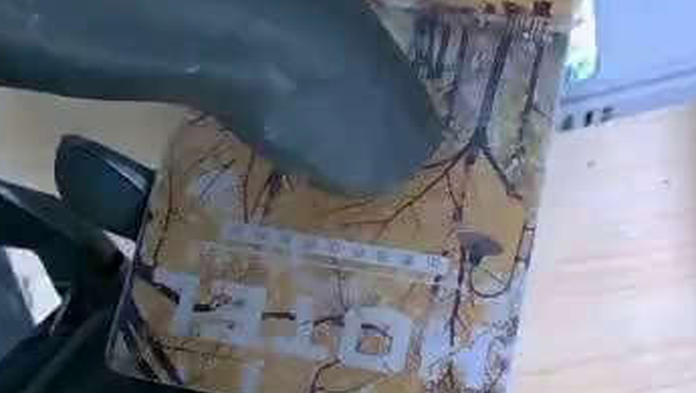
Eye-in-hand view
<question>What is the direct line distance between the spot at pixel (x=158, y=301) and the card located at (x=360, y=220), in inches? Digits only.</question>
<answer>1.2</answer>
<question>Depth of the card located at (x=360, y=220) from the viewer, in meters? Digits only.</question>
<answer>0.124</answer>
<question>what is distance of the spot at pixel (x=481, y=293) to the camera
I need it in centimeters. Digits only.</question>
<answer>12.0</answer>
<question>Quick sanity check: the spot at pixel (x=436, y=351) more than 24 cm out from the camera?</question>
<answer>no</answer>
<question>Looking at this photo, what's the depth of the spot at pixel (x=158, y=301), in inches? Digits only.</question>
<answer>5.0</answer>
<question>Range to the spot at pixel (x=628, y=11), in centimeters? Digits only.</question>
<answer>18.1</answer>
